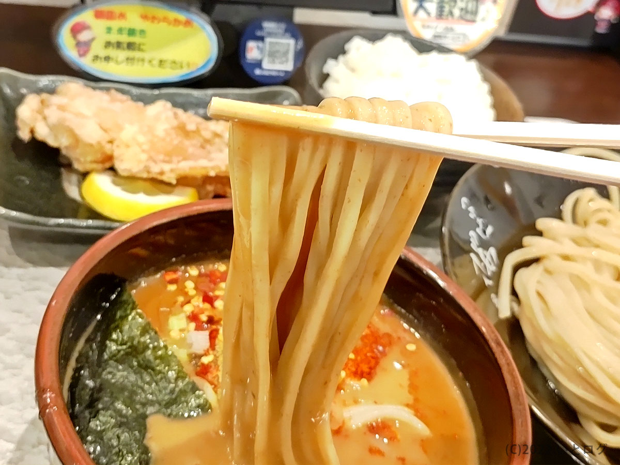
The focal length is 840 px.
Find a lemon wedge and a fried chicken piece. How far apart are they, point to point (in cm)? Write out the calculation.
Lemon wedge: pixel (131, 195), depth ≈ 43.8 cm
Fried chicken piece: pixel (129, 136), depth ≈ 45.4 cm
Gap across the image ≈ 3.3 cm
Depth gap = 45.4 - 43.8 = 1.6 cm
Total distance = √(gap across the image² + depth gap²) = √(3.3² + 1.6²) = 3.7 cm
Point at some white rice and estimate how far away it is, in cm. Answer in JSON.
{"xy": [409, 77], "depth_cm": 54.1}
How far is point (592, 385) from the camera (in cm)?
38.3
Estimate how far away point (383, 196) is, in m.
0.306
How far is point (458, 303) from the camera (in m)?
0.367
